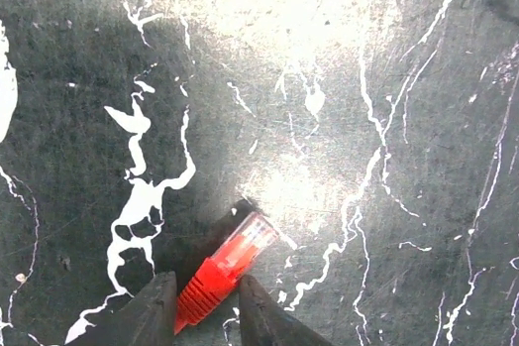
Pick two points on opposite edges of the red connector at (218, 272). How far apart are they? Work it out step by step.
Real span ~ 1.4 cm
Edge pixels: (203, 260), (235, 287)
Span in the image = sqrt((235 - 203)**2 + (287 - 260)**2) = 42 px
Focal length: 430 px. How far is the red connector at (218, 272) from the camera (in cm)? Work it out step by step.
Distance from the camera = focal length * real span / span in the image = 430 * 1.4 / 42 = 14.3 cm
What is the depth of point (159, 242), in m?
0.14
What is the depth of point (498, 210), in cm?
15.6
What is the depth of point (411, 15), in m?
0.13
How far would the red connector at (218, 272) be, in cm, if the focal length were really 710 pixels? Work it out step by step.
Distance from the camera = focal length * real span / span in the image = 710 * 1.4 / 42 = 23.7 cm
